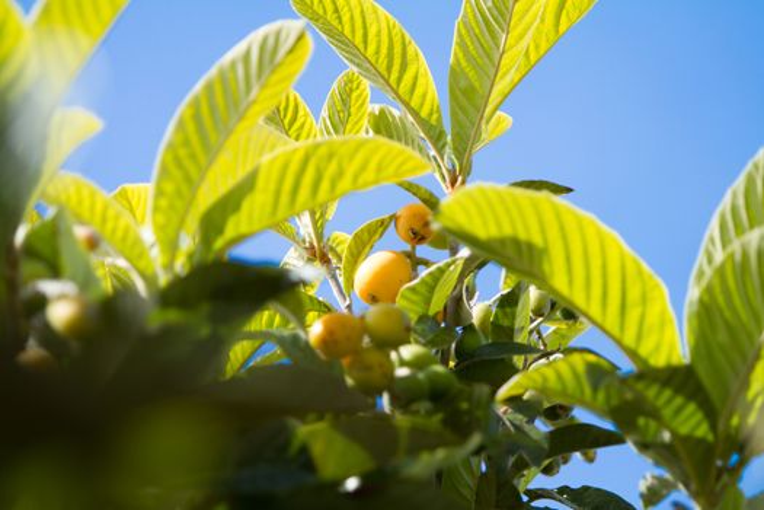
camera range to the green leaf at (221, 124) (m):
0.73
longest side of the cluster of loquat fruit at (386, 325) (m):
0.11
range to the cluster of loquat fruit at (386, 325) (m):
0.79
